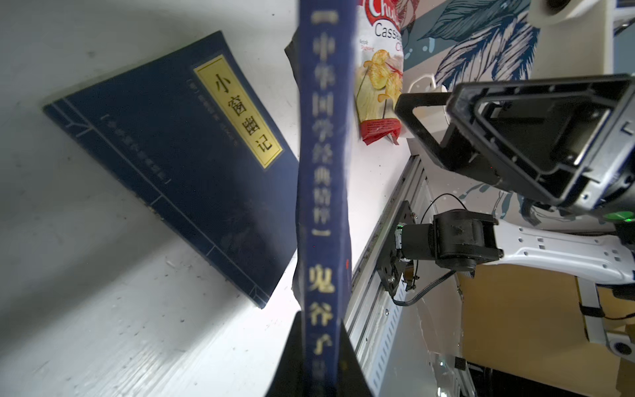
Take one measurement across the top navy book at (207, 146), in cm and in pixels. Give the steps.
True size ≈ 12.4 cm
Endpoints: (152, 208), (255, 95)
Size in pixels = sqrt((255 - 152)^2 + (208 - 95)^2) = 153 px
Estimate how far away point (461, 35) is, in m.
0.480
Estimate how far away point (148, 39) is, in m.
0.163
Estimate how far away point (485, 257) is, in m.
0.329
